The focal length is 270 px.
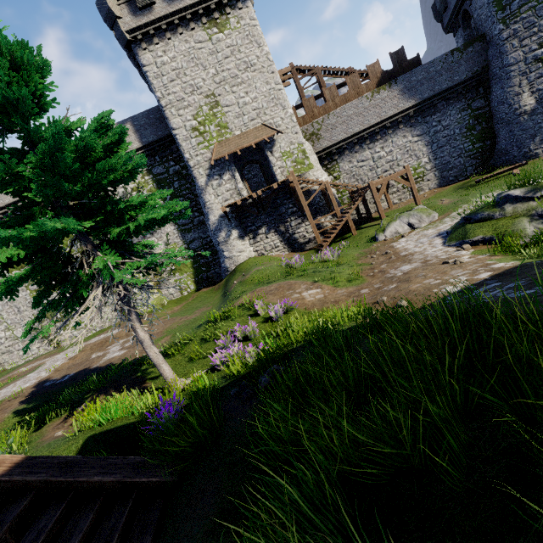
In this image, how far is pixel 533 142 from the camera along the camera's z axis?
67.8 ft

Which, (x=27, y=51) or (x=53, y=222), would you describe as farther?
(x=27, y=51)

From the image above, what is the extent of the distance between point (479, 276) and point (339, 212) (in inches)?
625

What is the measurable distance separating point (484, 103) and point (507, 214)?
19.6 meters

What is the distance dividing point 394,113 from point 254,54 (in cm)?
1266

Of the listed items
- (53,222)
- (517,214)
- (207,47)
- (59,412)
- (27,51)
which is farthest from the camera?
(207,47)

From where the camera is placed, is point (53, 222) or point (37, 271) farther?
point (37, 271)

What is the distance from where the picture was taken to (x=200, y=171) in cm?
2252

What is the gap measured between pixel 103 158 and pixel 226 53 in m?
20.7

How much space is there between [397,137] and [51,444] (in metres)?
29.3

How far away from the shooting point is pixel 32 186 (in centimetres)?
619

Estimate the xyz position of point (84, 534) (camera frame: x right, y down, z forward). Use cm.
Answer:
(-208, 292, 302)

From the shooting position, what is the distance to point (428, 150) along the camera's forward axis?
2433cm

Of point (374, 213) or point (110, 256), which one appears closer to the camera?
point (110, 256)

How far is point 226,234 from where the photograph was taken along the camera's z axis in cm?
2292

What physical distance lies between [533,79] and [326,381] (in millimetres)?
29457

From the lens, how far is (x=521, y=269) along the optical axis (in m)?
6.48

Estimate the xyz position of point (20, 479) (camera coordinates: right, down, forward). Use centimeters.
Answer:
(-310, 258, 336)

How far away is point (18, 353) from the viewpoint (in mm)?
26078

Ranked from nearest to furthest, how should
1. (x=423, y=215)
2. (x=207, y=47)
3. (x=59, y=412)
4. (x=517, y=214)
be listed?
(x=59, y=412) < (x=517, y=214) < (x=423, y=215) < (x=207, y=47)

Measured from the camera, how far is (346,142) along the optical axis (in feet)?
80.9

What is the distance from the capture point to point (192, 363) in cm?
927

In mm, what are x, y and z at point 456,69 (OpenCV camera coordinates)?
(15150, -16467, 22188)
